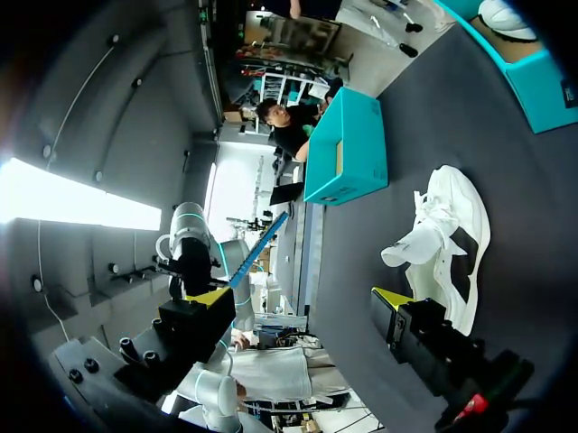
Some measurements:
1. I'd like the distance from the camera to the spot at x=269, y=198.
Looks like 4.22 m.
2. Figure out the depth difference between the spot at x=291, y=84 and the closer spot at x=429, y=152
About 2.57 m.
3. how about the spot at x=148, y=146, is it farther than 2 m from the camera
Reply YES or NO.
YES
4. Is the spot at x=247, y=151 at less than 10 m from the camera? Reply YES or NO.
YES
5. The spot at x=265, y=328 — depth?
That's 2.04 m.
